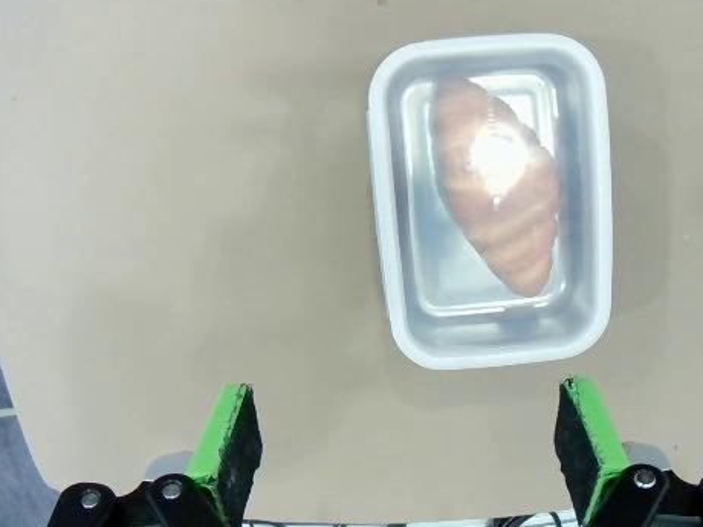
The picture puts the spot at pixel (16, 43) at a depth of thirty-seven centimetres.
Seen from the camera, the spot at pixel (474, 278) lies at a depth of thirty-seven centimetres.
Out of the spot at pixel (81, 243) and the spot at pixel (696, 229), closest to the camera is the spot at pixel (696, 229).
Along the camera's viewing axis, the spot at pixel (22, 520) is one hundred sixty-nine centimetres out.
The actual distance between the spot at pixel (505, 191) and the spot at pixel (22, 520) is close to two hundred seventeen centimetres.
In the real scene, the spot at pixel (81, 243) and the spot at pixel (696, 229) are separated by forty-six centimetres, point to point.
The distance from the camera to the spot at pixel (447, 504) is forty-three centimetres.
